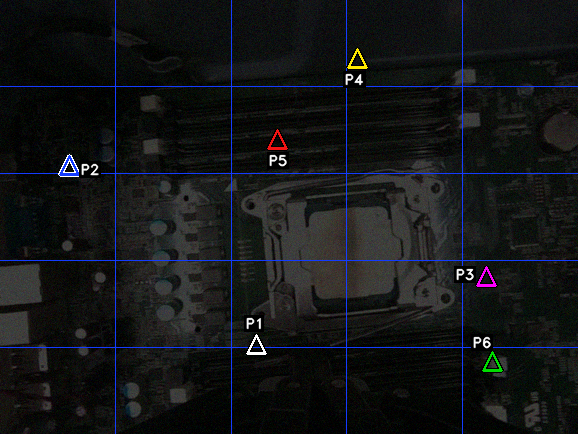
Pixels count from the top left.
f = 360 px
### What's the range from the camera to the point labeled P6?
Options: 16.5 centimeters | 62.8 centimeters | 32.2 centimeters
16.5 centimeters

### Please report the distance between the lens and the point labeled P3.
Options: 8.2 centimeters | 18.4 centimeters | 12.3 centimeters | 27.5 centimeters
18.4 centimeters

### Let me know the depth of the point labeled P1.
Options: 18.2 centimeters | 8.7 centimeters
18.2 centimeters

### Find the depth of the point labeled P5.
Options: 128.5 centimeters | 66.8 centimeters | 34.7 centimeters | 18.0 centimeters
18.0 centimeters

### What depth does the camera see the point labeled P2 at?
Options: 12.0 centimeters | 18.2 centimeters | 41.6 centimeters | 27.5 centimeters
18.2 centimeters

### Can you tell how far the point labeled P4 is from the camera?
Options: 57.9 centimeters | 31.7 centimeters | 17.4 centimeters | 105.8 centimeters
17.4 centimeters

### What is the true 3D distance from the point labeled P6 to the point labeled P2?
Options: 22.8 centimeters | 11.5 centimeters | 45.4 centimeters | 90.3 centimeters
22.8 centimeters

